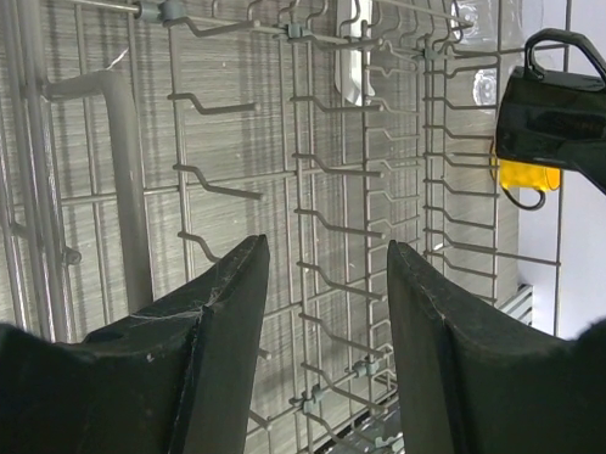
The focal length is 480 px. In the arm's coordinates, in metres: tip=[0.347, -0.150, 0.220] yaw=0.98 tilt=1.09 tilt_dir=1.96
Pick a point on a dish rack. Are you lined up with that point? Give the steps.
Dish rack: at (174, 44)
Spot straight below the gripper: (83, 203)
Offset right in the image: about 0.045 m
Offset up in the image: about 0.099 m
Image right, in the arm's axes = (cos(yaw), sin(yaw)) = (cos(0.98), sin(0.98)) = (0.557, 0.830)
Image up, in the arm's axes = (-sin(yaw), cos(yaw)) = (-0.830, 0.557)
Move = offset right * image right + offset up * image up = 0.045 * (0.557, 0.830) + 0.099 * (-0.830, 0.557) = (-0.057, 0.092) m
New position = tip + move = (0.347, -0.150) + (-0.057, 0.092) = (0.290, -0.058) m
Length of the move = sqrt((-0.057)^2 + 0.092^2) = 0.108 m
Lined up (within 0.02 m)? 0.108 >= 0.02, so no
